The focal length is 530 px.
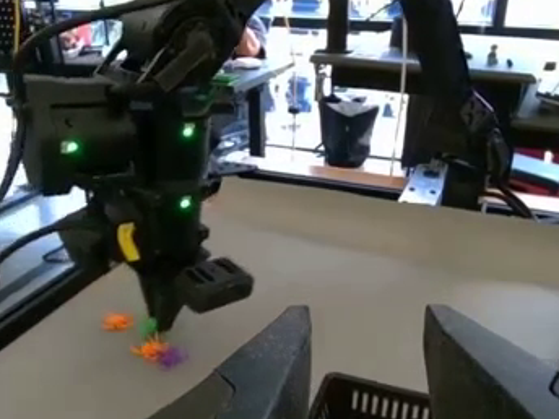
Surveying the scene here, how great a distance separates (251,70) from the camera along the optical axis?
7.620 ft

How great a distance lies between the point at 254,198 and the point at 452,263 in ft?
0.966

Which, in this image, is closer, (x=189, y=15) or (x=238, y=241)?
(x=189, y=15)

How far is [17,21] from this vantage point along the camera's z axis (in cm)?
211.9

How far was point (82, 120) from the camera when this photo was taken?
34.7 cm

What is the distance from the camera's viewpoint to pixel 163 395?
0.429 m

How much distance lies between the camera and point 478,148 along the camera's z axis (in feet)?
2.135

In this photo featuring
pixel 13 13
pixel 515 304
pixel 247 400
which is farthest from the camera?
pixel 13 13

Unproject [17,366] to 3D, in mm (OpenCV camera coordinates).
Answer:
(-230, 138, 463)

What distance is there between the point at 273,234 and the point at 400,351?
269 mm

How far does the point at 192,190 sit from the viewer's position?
0.383 m

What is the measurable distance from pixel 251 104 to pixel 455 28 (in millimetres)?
1944

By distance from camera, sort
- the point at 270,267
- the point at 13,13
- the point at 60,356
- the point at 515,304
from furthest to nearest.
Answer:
the point at 13,13 > the point at 270,267 > the point at 515,304 > the point at 60,356

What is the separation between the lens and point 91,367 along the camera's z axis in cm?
46.2

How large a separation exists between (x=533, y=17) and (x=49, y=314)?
326.0cm

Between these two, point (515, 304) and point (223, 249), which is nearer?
point (515, 304)

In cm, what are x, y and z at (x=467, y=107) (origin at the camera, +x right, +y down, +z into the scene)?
(22.2, -11.9, 61.7)

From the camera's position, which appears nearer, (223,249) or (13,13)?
(223,249)

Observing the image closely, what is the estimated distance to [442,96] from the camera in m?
0.611

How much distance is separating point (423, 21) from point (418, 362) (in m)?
0.337

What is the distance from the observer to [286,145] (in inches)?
128.46

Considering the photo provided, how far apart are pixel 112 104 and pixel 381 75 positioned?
0.852 m

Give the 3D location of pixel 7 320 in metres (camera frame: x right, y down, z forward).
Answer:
(-0.260, 0.107, 0.508)
